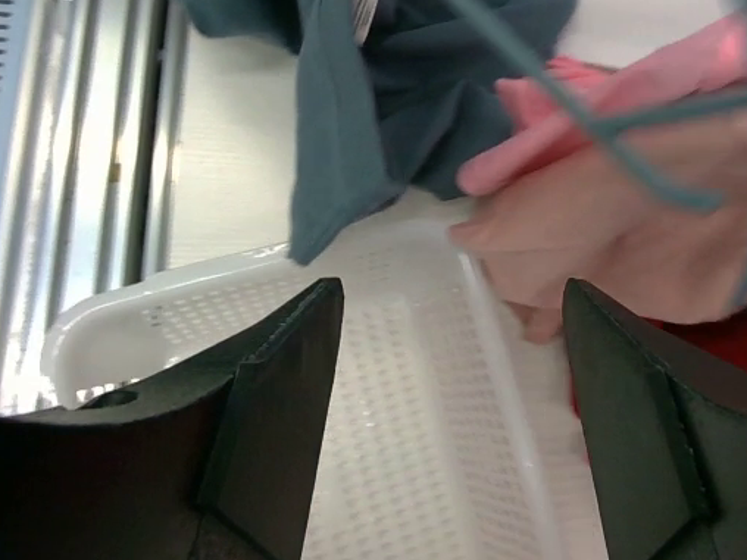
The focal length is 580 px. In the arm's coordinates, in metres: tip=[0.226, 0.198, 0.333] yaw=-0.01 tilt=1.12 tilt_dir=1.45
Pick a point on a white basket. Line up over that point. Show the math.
White basket: pixel (430, 475)
Spot straight below the gripper: (360, 337)
Gap right in the picture ≈ 0.057 m
Gap up in the picture ≈ -0.106 m
Picture right, in the arm's axes = (cos(yaw), sin(yaw)) = (cos(-0.01), sin(-0.01)) = (1.000, -0.010)
Picture up, in the arm's axes = (-sin(yaw), cos(yaw)) = (0.010, 1.000)
Move = gap right * picture right + gap up * picture up = 0.057 * (1.000, -0.010) + (-0.106) * (0.010, 1.000) = (0.056, -0.107) m
Target = tip + move = (0.226, 0.198) + (0.056, -0.107) = (0.282, 0.091) m
Length of the move = sqrt(0.056^2 + (-0.107)^2) = 0.121 m
Lined up before moving (within 0.02 m)? 0.121 >= 0.02, so no
